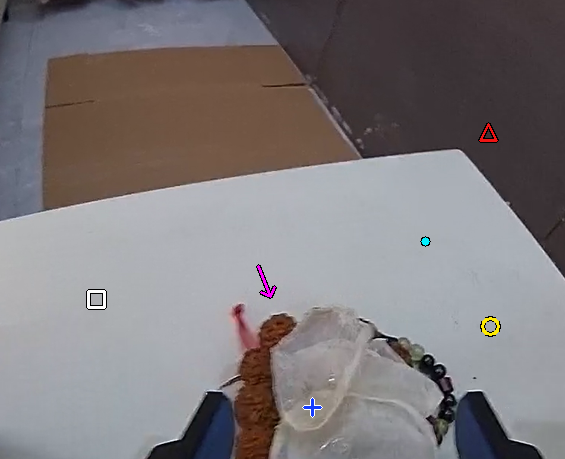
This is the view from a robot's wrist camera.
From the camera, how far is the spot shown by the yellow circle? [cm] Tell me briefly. Around 23 centimetres.
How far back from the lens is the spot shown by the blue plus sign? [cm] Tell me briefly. Somewhere near 14 centimetres.
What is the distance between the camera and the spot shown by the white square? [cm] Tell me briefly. Looks like 19 centimetres.
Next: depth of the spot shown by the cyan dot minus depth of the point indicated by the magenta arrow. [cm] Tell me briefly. Looks like 4 centimetres.
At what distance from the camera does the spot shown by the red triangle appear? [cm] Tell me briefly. About 70 centimetres from the camera.
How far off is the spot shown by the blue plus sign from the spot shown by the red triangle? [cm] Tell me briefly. approx 69 centimetres
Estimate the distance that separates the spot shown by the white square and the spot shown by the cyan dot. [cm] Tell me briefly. 18 centimetres
